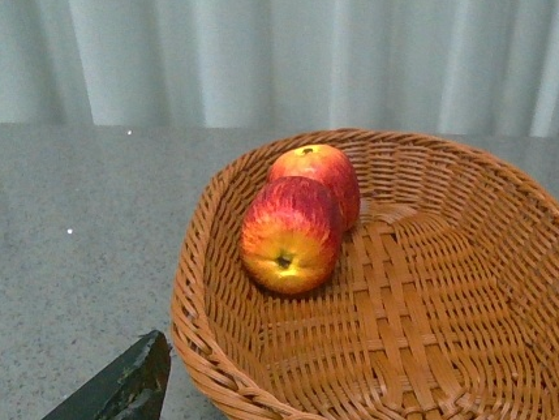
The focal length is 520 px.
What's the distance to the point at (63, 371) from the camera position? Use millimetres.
306
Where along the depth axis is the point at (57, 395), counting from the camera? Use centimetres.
28.8
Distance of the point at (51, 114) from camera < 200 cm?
yes
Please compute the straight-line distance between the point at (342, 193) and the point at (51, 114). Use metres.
0.525
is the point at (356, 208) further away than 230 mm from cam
yes
